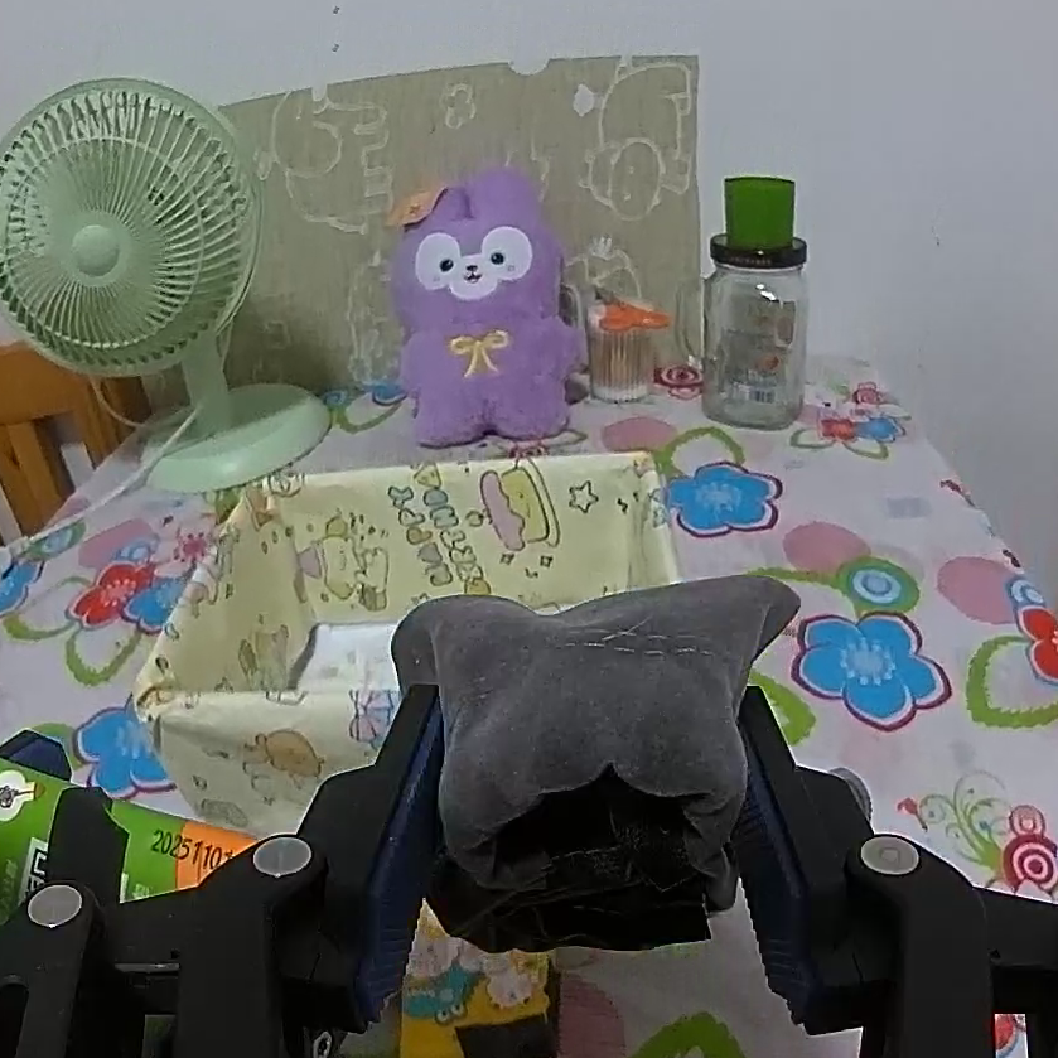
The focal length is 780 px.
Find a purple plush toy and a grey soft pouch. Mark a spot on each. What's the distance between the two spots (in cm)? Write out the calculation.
Purple plush toy: pixel (487, 354), depth ≈ 55.8 cm
Grey soft pouch: pixel (592, 771), depth ≈ 8.8 cm
Difference in the image plane ≈ 16.1 cm
Depth difference = 55.8 - 8.8 = 47.0 cm
Straight-line distance = √(difference in the image plane² + depth difference²) = √(16.1² + 47.0²) = 49.7 cm
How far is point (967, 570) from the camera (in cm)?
41.9
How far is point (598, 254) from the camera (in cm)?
64.9
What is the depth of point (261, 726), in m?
0.228
